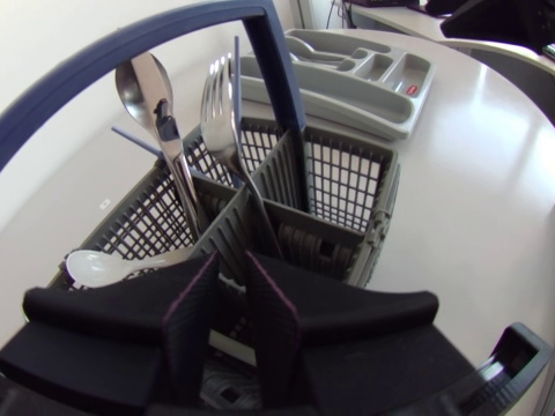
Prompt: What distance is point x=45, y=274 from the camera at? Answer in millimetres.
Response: 261 mm

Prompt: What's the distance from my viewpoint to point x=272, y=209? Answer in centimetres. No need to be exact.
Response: 16 cm

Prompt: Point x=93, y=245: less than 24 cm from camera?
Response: yes

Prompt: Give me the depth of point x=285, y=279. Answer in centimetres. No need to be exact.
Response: 7 cm

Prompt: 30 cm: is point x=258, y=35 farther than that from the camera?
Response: no

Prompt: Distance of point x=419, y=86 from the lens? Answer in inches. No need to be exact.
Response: 16 in

